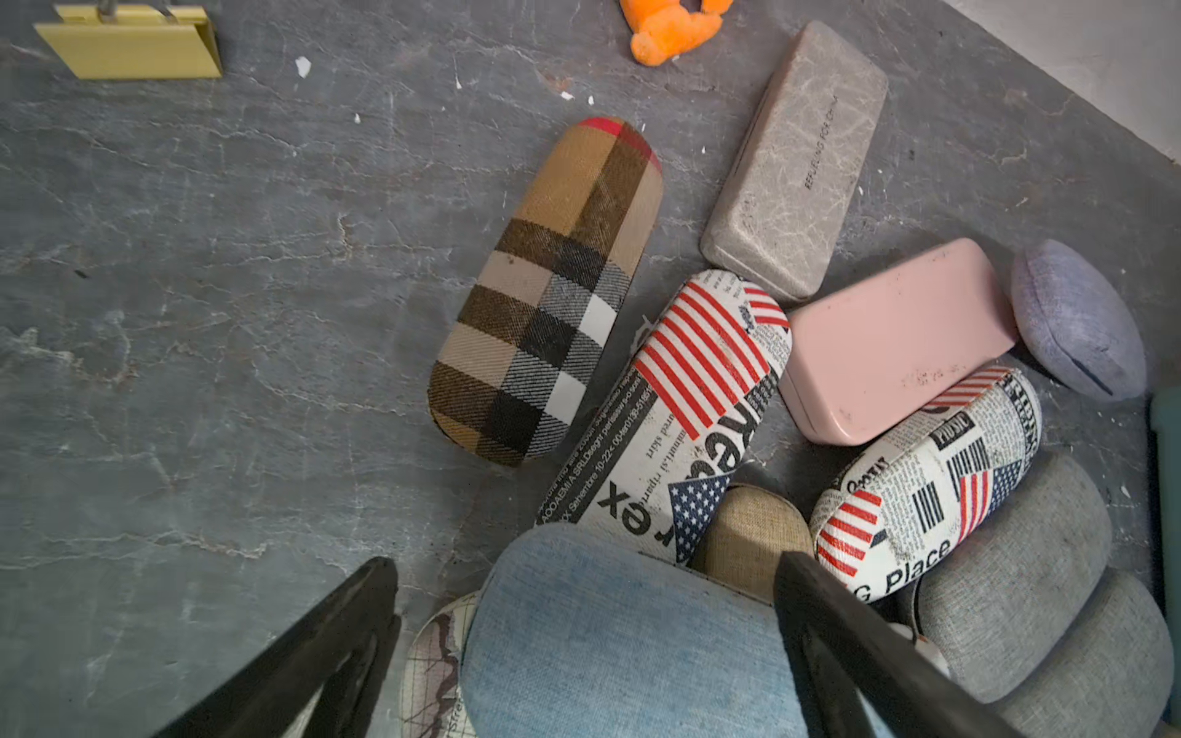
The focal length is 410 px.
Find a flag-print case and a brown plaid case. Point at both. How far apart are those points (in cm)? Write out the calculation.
Flag-print case: pixel (641, 480), depth ≈ 16.4 cm
Brown plaid case: pixel (518, 357), depth ≈ 16.0 cm
Gap across the image ≈ 6.6 cm
Depth gap = 16.4 - 16.0 = 0.4 cm
Total distance = √(gap across the image² + depth gap²) = √(6.6² + 0.4²) = 6.6 cm
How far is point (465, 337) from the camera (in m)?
0.16
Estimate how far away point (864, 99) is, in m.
0.25
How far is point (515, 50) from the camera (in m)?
0.23
